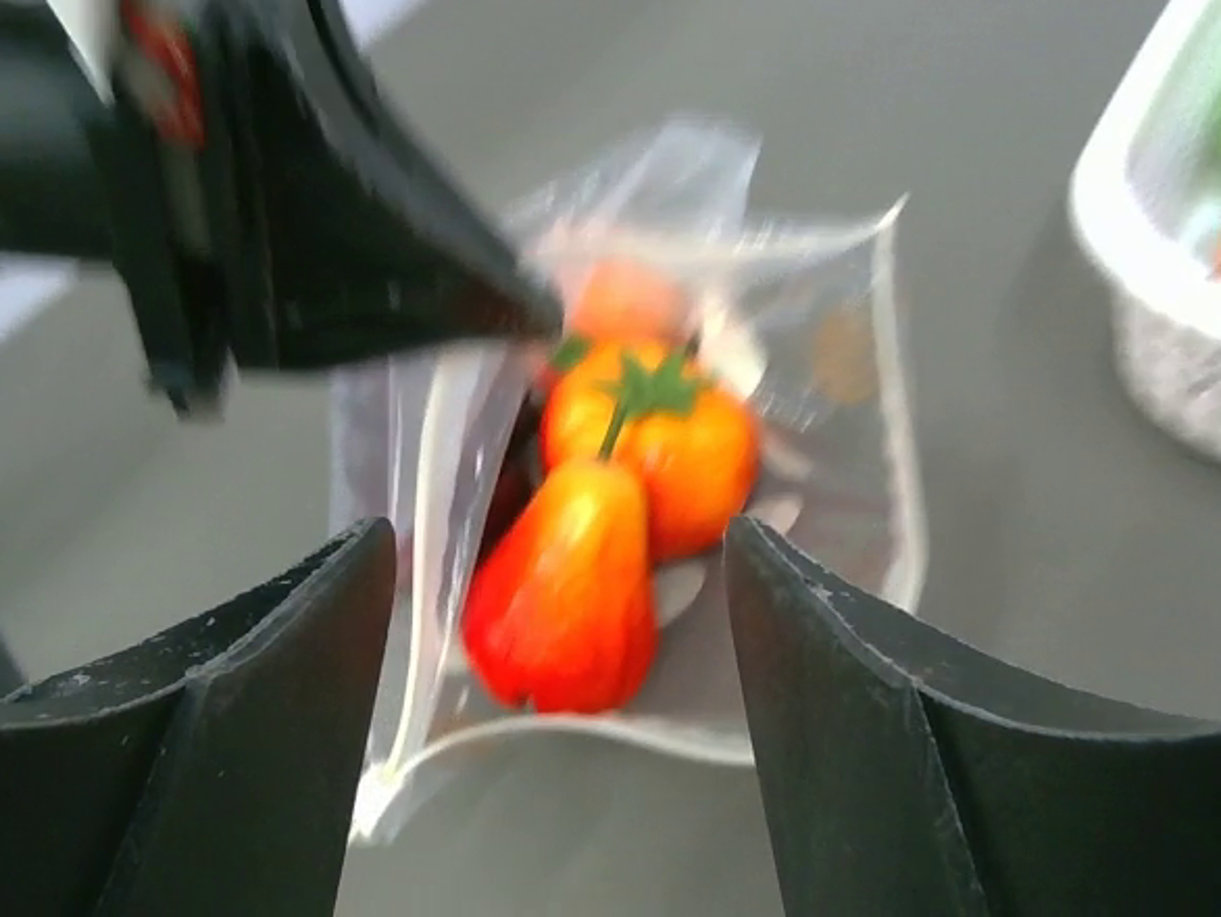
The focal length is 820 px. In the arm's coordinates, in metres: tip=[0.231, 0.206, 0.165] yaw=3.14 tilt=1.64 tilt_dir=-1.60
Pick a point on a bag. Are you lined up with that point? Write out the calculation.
Bag: at (817, 401)
Where the gripper would land if it went straight down: (716, 810)
Gap right in the picture ≈ 0.064 m
Gap up in the picture ≈ 0.151 m
Picture right, in the arm's axes = (cos(yaw), sin(yaw)) = (cos(3.14), sin(3.14)) = (-1.000, 0.002)
Picture up, in the arm's axes = (-sin(yaw), cos(yaw)) = (-0.002, -1.000)
Move = gap right × picture right + gap up × picture up = 0.064 × (-1.000, 0.002) + 0.151 × (-0.002, -1.000) = (-0.064, -0.151) m
Goal = tip + move = (0.231, 0.206) + (-0.064, -0.151) = (0.167, 0.055) m
Distance to move = √((-0.064)² + (-0.151)²) = 0.164 m
Lined up (within 0.02 m)? 0.164 ≥ 0.02, so no
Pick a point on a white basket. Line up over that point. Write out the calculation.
White basket: at (1155, 196)
Where the gripper would land if it went straight down: (716, 810)
Gap right in the picture ≈ 0.201 m
Gap up in the picture ≈ 0.181 m
Picture right, in the arm's axes = (cos(yaw), sin(yaw)) = (cos(3.14), sin(3.14)) = (-1.000, 0.002)
Picture up, in the arm's axes = (-sin(yaw), cos(yaw)) = (-0.002, -1.000)
Move = gap right × picture right + gap up × picture up = 0.201 × (-1.000, 0.002) + 0.181 × (-0.002, -1.000) = (-0.201, -0.181) m
Goal = tip + move = (0.231, 0.206) + (-0.201, -0.181) = (0.030, 0.025) m
Distance to move = √((-0.201)² + (-0.181)²) = 0.270 m
Lined up before moving (within 0.02 m)? 0.270 ≥ 0.02, so no
